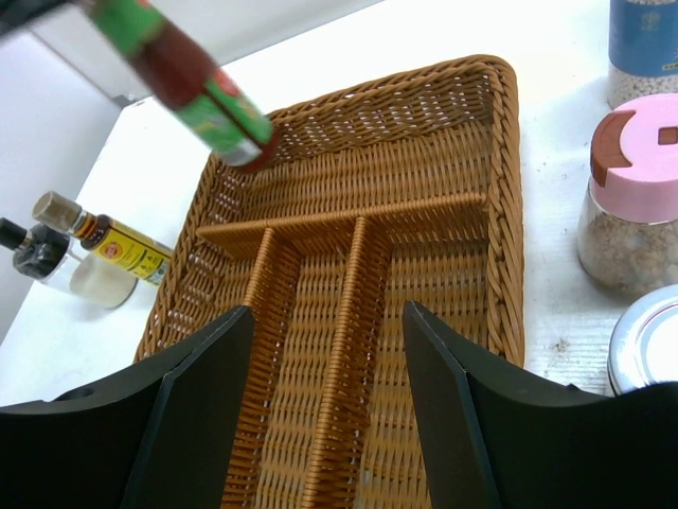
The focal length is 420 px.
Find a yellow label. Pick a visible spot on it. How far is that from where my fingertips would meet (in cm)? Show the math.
Where the fingertips would meet: pixel (326, 312), depth ≈ 14.9 cm
Yellow label: pixel (130, 249), depth ≈ 39.6 cm
Ahead = object depth - fingertip depth = 39.6 - 14.9 = 24.7 cm
Right of the fingertips ≈ -19.6 cm
Down from the fingertips ≈ -2.7 cm
Distance = sqrt(ahead^2 + right^2 + down^2) = sqrt(24.7^2 + (-19.6)^2 + (-2.7)^2) = 31.6 cm
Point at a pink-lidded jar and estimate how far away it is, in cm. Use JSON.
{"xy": [627, 239], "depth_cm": 20.0}
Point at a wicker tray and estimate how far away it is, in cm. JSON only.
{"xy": [429, 129], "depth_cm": 35.8}
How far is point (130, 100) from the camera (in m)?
0.815
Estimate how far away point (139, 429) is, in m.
0.068
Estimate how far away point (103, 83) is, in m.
0.788
